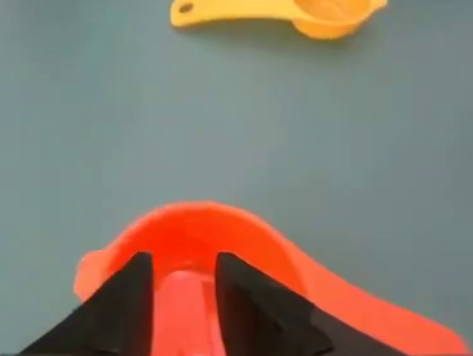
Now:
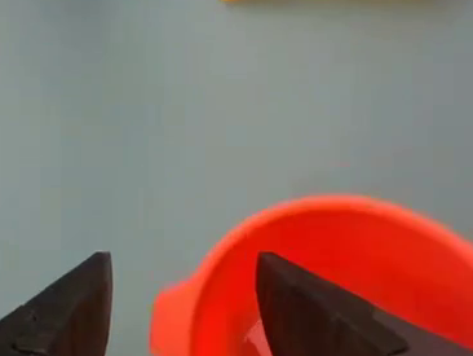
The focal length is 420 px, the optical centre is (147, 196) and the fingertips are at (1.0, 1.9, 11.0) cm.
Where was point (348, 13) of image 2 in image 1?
[270, 55]
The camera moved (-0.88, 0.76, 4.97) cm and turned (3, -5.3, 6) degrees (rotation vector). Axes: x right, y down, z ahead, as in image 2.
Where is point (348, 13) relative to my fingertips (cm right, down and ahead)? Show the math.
In image 1: (270, 55)
Lens distortion: small
Corrected for the turn = (270, 55) rotated by (-3, 5.3, -6) degrees = (296, 61)
Shift in x = 296 − 348 = -52 px
Pixels from centre = 296 − 147 = 149 px
Depth = (focal length × move right − pixels from centre × move ahead) ÷ shift = (420 × (-0.88) − 149 × 4.97) ÷ (-52) = (-369.6 − 740.53) ÷ (-52) = -1110.13 ÷ (-52) = 21.3 cm
Right of the camera ≈ 10.3 cm
Down from the camera ≈ -9.4 cm
From the fingertips = (right, down, depth) − fingertips = (10.3, -9.4, 21.3) − (1.0, 1.9, 11.0) = (9.3, -11.3, 10.3) cm
Is that point where the fingertips would close? no
